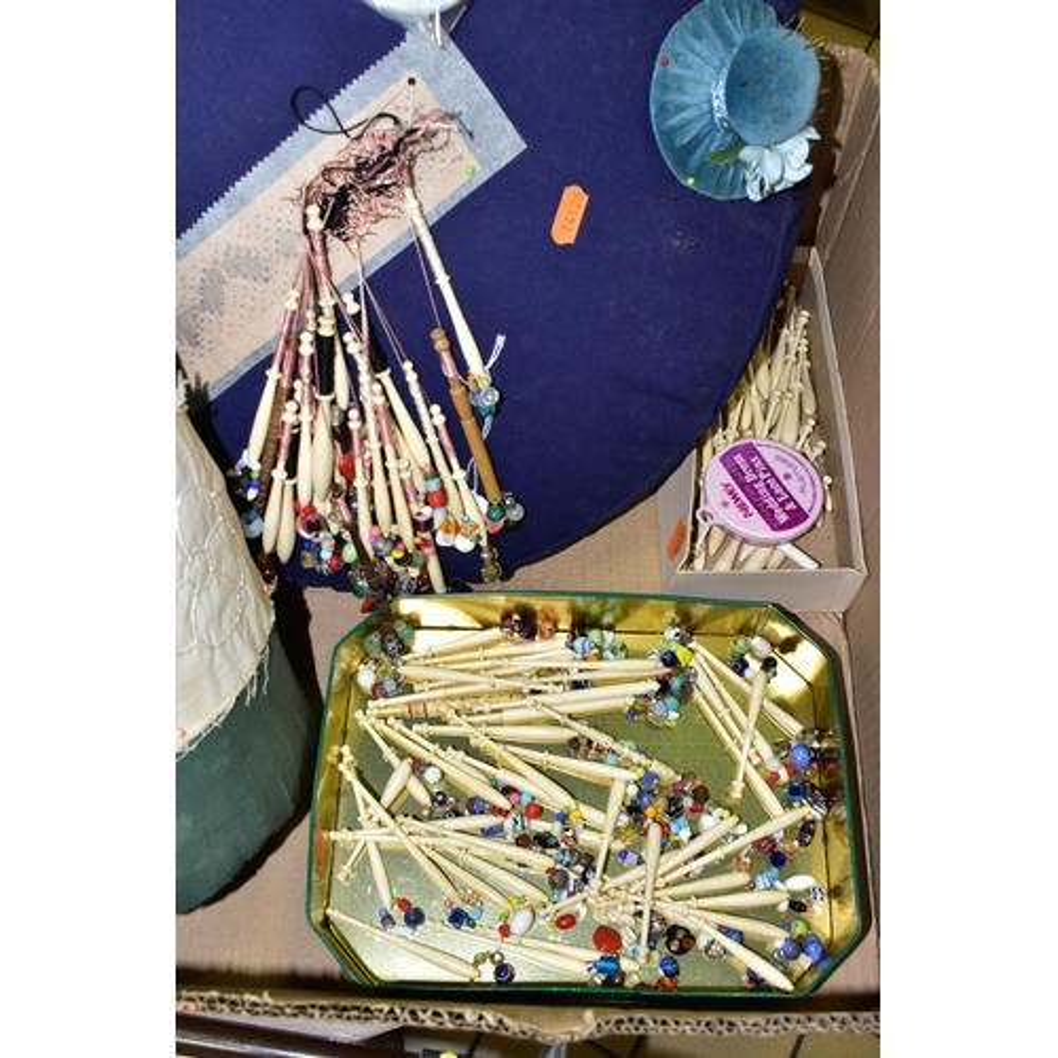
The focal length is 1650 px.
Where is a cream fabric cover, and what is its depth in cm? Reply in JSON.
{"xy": [210, 595], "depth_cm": 71.5}
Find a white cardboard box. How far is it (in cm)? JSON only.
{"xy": [819, 540], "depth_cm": 99.3}
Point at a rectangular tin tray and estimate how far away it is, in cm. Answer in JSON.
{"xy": [650, 737], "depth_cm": 90.7}
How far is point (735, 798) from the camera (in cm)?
89.0
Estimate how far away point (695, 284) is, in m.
0.81
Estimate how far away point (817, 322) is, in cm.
100.7
